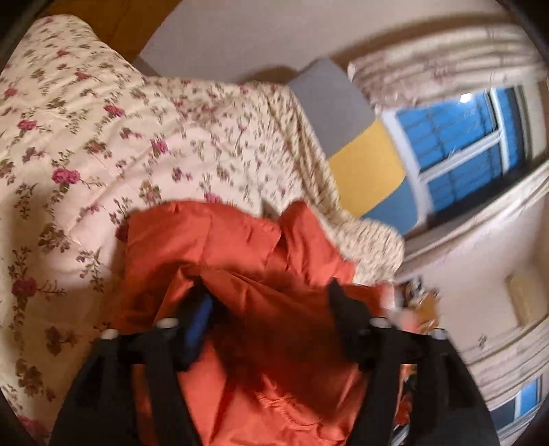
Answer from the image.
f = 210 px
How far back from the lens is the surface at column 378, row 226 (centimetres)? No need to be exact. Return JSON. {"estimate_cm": 115}
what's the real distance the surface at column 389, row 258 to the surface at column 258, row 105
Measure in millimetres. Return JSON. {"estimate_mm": 1155}
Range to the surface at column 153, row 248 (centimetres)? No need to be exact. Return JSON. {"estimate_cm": 14}
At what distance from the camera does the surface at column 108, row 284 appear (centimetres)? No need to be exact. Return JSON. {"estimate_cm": 13}
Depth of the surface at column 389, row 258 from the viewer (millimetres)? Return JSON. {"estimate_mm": 1216}
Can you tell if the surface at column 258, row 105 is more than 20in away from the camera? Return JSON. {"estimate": true}
